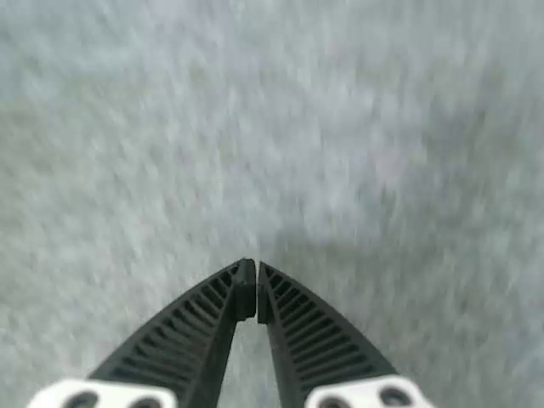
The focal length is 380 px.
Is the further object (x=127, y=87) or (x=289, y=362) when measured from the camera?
(x=127, y=87)

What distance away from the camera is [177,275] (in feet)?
0.505

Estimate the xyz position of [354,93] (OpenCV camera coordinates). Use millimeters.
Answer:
(32, -48, 167)

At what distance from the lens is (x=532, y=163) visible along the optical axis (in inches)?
6.34

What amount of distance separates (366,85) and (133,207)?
112mm

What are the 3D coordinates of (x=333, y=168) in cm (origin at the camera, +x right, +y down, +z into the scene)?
(2.2, -1.5, 16.1)

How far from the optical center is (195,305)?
105 millimetres

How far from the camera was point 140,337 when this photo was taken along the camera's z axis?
0.296 ft

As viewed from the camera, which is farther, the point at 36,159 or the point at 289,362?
the point at 36,159

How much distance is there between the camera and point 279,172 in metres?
0.161

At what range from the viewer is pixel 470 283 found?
0.501ft

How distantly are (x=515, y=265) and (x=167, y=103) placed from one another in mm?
159

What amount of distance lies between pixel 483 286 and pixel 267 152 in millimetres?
102

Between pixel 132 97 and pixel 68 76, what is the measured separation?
30 millimetres

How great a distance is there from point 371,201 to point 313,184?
0.083 feet

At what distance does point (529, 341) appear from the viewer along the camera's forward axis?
0.148 meters

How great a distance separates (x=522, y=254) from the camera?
155 mm

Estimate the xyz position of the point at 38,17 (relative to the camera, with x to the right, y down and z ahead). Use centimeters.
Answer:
(-11.0, -8.5, 17.3)

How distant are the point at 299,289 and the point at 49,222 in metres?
0.112

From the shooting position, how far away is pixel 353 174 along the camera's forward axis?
0.528ft

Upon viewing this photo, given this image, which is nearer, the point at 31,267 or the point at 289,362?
the point at 289,362
